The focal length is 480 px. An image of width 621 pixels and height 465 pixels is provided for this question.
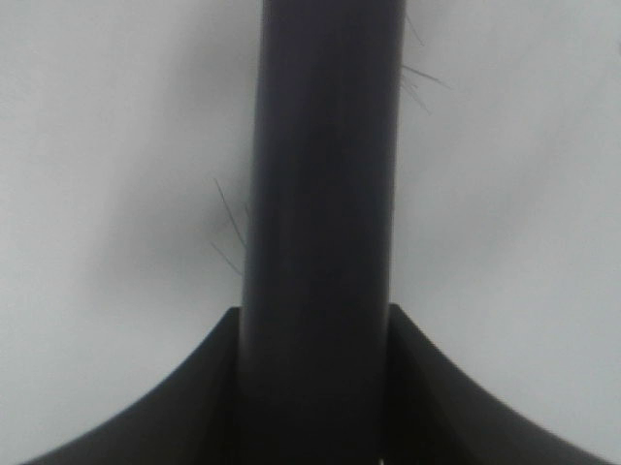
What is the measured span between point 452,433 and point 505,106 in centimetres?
16.0

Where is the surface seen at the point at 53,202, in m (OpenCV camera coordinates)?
(-0.084, -0.004, 0.161)

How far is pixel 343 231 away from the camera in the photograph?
0.089 m

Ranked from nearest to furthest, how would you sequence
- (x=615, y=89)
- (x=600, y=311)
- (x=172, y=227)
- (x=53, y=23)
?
(x=53, y=23) → (x=172, y=227) → (x=615, y=89) → (x=600, y=311)

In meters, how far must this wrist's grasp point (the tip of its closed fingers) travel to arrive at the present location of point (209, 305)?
0.077

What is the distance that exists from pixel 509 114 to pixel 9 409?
0.727 ft

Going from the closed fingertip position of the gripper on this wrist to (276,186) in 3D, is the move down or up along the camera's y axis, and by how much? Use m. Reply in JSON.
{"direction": "up", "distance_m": 0.037}

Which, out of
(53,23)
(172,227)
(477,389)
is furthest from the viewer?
(172,227)

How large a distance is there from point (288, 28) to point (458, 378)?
0.232 feet

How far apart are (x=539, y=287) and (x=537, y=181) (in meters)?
0.052

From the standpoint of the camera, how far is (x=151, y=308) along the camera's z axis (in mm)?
181

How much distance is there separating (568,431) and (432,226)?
0.503ft

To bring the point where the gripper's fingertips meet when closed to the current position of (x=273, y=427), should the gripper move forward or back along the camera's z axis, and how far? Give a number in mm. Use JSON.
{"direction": "back", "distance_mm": 31}

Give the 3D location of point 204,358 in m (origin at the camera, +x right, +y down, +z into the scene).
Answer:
(-0.020, 0.026, 0.090)

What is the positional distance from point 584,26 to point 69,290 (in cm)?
22.1

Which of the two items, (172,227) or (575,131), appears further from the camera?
(575,131)

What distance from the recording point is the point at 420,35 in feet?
0.587

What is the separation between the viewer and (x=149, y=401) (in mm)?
76

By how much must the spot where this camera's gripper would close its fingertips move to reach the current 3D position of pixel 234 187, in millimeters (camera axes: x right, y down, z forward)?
(-28, -42, 55)

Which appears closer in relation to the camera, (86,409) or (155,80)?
(155,80)

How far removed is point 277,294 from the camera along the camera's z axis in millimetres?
90

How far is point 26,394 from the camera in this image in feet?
0.583

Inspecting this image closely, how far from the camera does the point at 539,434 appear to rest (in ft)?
0.224

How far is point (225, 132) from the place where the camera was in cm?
16.9

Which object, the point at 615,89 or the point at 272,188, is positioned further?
the point at 615,89

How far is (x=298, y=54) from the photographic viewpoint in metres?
0.091

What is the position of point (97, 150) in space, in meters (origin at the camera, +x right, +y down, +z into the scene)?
(-0.070, -0.021, 0.160)
